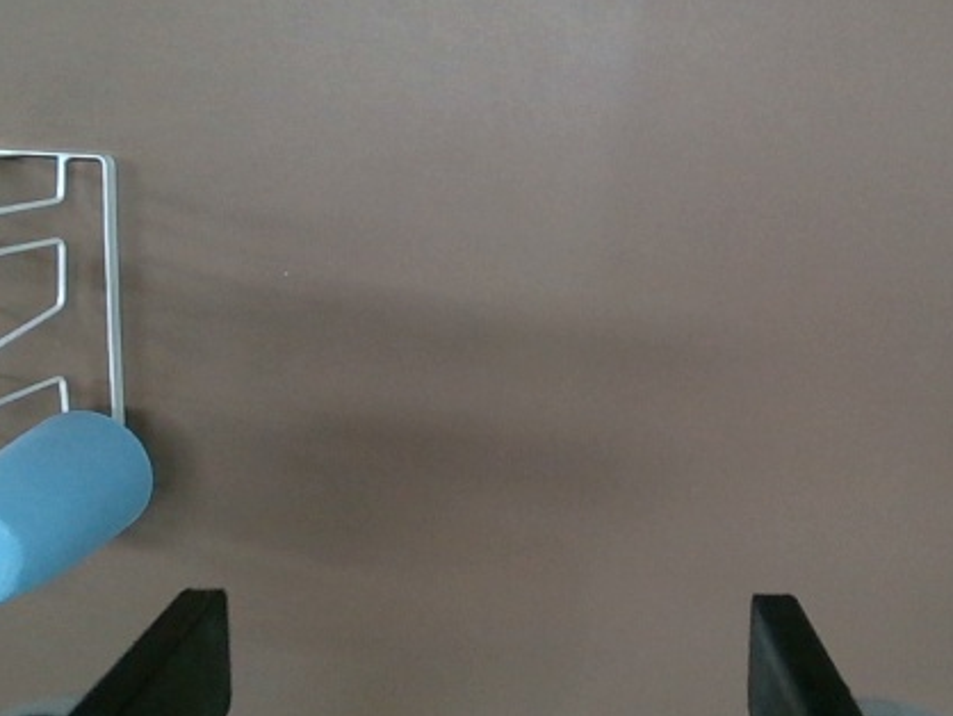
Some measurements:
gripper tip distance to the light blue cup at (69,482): 38 cm
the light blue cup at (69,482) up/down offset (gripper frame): 7 cm down
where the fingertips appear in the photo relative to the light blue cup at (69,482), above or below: below
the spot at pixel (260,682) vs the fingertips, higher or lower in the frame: lower
